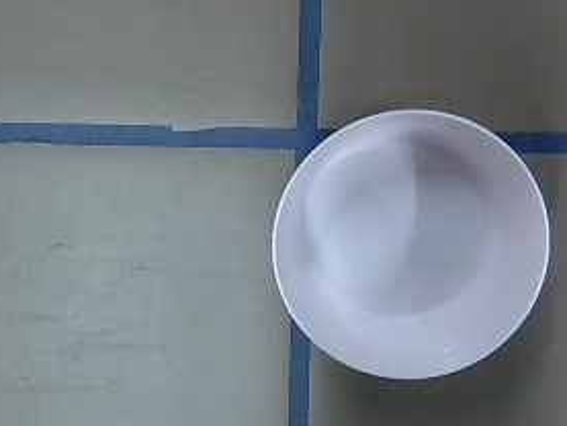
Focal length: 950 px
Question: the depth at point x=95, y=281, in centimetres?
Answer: About 46.3cm.

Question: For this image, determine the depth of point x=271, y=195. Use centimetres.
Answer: About 45.4cm.

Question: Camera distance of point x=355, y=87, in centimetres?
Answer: About 44.4cm.

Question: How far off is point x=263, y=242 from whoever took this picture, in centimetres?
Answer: About 45.8cm.

